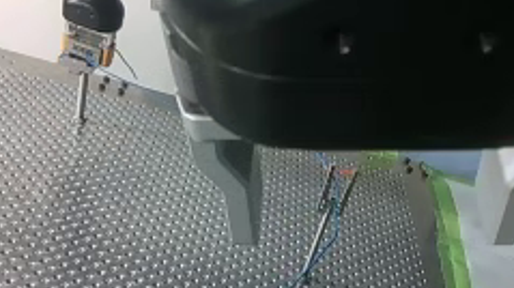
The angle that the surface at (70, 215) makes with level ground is 0°.
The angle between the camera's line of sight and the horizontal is 28°.
